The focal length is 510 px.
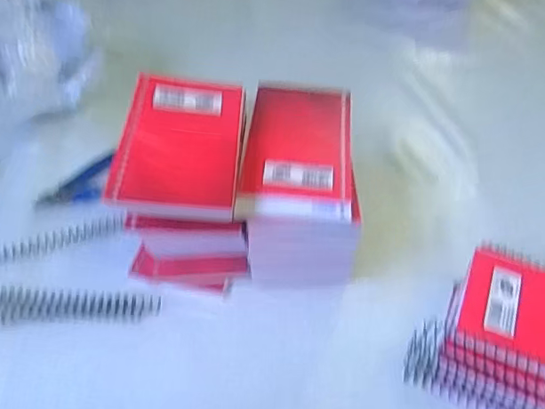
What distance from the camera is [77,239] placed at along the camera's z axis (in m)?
0.446

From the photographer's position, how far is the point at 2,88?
1.704 ft

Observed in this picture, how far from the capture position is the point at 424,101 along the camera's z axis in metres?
0.638

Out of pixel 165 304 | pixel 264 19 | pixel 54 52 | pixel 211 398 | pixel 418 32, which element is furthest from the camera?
pixel 264 19

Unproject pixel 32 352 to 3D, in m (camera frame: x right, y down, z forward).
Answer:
(-0.174, 0.108, 0.374)

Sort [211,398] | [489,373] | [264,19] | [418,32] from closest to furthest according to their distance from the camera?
[489,373]
[211,398]
[418,32]
[264,19]

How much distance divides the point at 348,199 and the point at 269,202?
0.182 feet

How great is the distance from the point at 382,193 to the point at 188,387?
0.259 m

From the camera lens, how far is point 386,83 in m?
0.686

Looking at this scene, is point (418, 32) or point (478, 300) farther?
point (418, 32)

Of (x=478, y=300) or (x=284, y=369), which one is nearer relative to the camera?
(x=478, y=300)

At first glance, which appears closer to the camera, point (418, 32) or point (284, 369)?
point (284, 369)

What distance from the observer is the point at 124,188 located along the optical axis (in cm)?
32.6

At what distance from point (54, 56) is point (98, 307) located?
0.277 meters

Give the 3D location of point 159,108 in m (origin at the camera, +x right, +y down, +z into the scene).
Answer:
(-0.083, -0.071, 0.378)

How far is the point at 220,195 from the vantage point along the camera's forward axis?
0.341 meters

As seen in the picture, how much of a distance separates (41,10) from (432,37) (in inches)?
19.26

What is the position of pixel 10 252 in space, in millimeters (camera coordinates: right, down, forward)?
(-223, 41, 438)

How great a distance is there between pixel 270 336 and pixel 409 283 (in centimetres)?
12.6

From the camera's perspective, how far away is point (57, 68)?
1.737 feet

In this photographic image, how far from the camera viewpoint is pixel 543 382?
309 millimetres

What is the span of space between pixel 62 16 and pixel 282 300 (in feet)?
1.195

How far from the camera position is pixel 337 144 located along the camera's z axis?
39.7 cm
